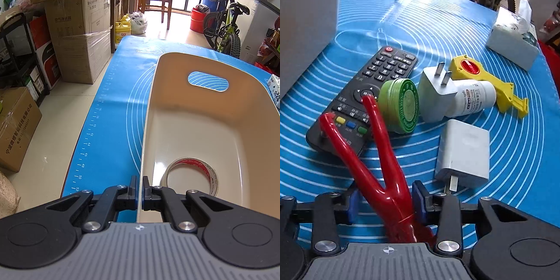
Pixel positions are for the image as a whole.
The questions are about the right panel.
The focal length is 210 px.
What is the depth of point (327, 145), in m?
0.158
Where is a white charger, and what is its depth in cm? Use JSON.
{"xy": [464, 156], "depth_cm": 16.4}
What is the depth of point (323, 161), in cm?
17.5
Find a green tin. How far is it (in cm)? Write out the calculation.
Position in the image: (400, 105)
Edge pixels: (393, 80), (405, 134)
Span in the image = √((405 − 393)² + (134 − 80)²) = 55 px
True span ≈ 4.6 cm
Depth = focal length × true span / span in the image = 210 × 4.6 / 55 = 17.6 cm
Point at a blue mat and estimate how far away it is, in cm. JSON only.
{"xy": [417, 19], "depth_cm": 32.0}
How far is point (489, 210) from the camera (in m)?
0.077
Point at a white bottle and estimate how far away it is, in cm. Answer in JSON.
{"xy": [472, 97], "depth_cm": 19.2}
